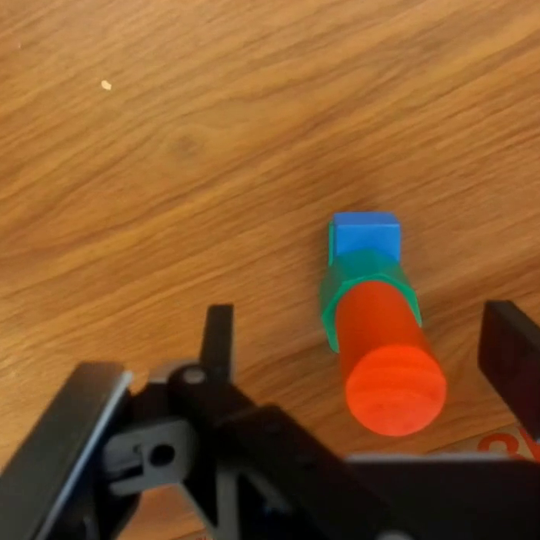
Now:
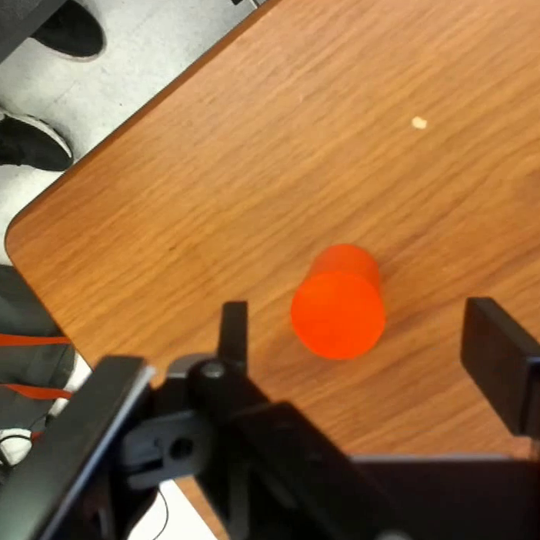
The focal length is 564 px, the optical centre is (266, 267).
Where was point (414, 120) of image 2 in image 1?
[102, 82]
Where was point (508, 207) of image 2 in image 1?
[165, 161]
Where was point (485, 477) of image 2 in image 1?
on the gripper
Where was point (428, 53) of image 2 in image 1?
[114, 31]
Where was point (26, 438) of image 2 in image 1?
out of view
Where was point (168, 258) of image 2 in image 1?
out of view
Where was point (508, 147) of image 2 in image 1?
[168, 116]
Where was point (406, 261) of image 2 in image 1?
[91, 190]
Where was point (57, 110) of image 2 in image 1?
out of view
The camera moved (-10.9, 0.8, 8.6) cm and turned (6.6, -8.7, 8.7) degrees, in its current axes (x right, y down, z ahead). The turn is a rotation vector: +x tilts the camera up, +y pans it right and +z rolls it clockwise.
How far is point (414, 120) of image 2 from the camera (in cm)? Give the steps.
Match in image 1: (102, 82)
Lens distortion: small
Corrected for the turn = (102, 82) rotated by (-6.6, 8.7, -8.7) degrees = (175, 175)
Disparity in x = 175 - 414 = -239 px
Pixels from centre = 175 - 266 = -91 px
Depth = (focal length * move right - pixels from centre * move ahead) / disparity = (564 * (-10.9) - (-91) * 8.6) / (-239) = (-6147.6 - (-782.6)) / (-239) = -5365 / (-239) = 22.4 cm
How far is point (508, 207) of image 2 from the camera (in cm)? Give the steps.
Match in image 1: (165, 161)
Lens distortion: small
Corrected for the turn = (165, 161) rotated by (-6.6, 8.7, -8.7) degrees = (243, 238)
Disparity in x = 243 - 508 = -265 px
Pixels from centre = 243 - 266 = -23 px
Depth = (focal length * move right - pixels from centre * move ahead) / disparity = (564 * (-10.9) - (-23) * 8.6) / (-265) = (-6147.6 - (-197.8)) / (-265) = -5949.8 / (-265) = 22.5 cm
